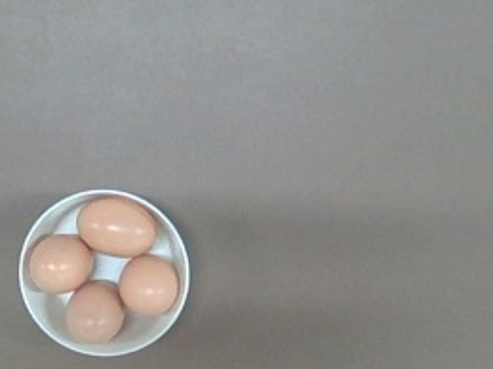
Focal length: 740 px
<question>how wide the bowl is, in cm? Just the number.</question>
<answer>12</answer>
